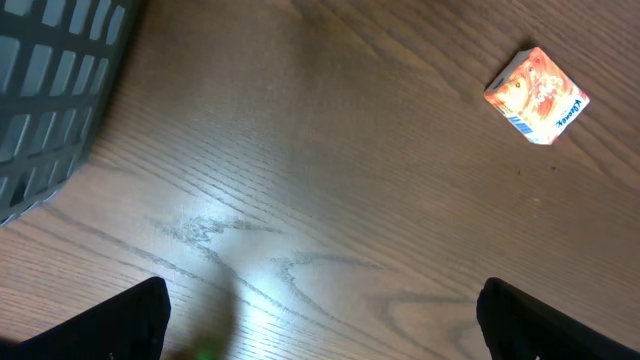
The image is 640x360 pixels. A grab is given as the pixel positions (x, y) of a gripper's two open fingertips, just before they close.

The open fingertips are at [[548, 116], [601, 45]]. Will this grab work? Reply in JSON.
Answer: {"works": false, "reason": "finger_hits_object"}

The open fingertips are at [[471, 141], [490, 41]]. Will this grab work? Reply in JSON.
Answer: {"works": false, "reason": "slips"}

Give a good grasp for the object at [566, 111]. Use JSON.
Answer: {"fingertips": [[478, 102], [527, 46]]}

